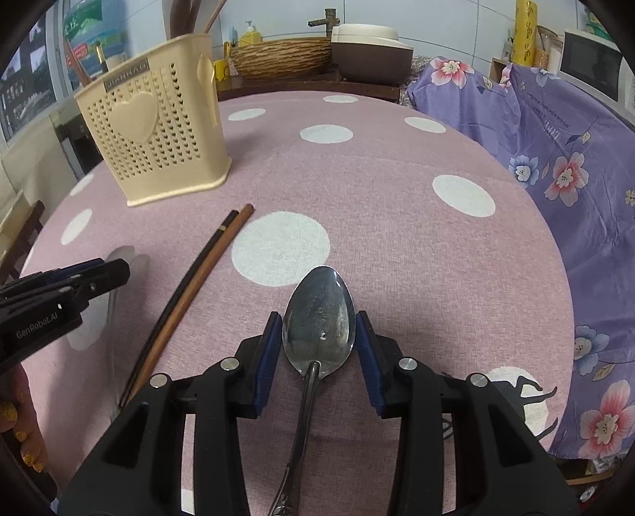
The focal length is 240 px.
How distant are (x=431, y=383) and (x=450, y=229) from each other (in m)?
0.147

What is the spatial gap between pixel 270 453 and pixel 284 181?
0.214 m

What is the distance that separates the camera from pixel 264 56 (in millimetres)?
540

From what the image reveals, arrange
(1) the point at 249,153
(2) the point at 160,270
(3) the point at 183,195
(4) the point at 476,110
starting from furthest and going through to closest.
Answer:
(4) the point at 476,110, (1) the point at 249,153, (3) the point at 183,195, (2) the point at 160,270

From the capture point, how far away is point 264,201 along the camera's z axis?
0.204 m

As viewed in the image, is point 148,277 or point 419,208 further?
point 419,208

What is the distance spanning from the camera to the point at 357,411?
0.332ft

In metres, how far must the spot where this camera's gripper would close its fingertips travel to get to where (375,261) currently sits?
0.058

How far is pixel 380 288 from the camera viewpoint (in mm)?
146

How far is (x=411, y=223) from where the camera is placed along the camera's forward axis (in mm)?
182

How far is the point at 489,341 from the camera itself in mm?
116

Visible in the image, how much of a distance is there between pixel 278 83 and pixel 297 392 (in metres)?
0.756

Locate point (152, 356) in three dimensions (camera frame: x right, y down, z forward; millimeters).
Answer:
(-100, 60, 114)

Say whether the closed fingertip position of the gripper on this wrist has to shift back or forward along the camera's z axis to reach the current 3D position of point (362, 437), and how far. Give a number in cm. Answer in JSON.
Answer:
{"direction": "back", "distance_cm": 3.7}

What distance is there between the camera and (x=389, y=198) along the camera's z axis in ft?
0.663

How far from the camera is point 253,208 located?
0.194 metres

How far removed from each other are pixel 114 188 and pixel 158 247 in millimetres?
209

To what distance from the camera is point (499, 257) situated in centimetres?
15.7

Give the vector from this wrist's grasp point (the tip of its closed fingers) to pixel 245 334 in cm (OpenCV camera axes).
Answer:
(-4.2, 0.8, 0.0)

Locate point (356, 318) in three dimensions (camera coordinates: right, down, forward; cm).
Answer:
(1.9, 3.1, 11.6)

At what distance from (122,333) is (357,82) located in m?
0.737

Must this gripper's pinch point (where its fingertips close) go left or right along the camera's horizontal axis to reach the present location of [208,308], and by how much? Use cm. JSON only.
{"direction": "left", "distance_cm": 7.0}

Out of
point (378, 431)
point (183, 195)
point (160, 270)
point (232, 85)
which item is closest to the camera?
point (378, 431)

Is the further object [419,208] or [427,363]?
[419,208]

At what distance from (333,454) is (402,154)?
0.287m

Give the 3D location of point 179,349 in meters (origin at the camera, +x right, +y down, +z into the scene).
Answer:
(-0.084, 0.056, 0.122)

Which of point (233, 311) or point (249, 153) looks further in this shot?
point (249, 153)
